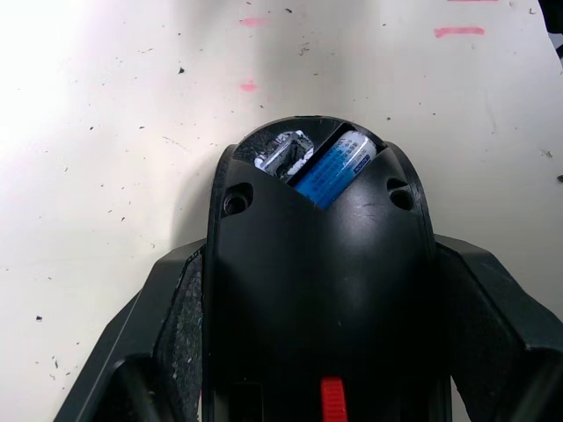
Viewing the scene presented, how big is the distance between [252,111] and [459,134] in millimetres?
75

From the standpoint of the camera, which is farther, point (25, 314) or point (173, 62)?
point (173, 62)

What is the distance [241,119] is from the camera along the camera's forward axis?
0.410 feet

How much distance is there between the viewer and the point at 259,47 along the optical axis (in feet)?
0.45

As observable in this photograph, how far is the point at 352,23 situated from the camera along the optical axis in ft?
0.47

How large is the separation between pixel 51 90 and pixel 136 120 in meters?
0.04

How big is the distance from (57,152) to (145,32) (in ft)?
0.20

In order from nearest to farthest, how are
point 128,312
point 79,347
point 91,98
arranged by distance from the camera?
point 128,312, point 79,347, point 91,98

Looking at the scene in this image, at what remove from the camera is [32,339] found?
3.82 inches

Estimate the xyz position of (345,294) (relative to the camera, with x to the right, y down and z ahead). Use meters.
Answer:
(0.015, 0.019, 0.078)

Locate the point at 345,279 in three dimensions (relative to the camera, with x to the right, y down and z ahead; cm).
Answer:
(1.5, 1.6, 7.9)

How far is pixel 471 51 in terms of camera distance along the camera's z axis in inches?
5.41

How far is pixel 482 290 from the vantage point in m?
0.07

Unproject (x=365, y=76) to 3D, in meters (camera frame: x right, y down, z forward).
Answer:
(0.033, -0.051, 0.133)

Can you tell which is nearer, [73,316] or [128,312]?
[128,312]

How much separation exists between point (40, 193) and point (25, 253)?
0.067 ft

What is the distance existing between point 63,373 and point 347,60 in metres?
0.14

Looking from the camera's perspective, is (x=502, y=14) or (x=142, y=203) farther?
(x=502, y=14)

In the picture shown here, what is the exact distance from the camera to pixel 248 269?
0.08 meters

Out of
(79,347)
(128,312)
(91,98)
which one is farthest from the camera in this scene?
(91,98)

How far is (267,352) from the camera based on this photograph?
0.07 meters

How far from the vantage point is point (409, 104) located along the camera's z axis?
0.419 ft

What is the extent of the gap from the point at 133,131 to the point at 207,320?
78mm
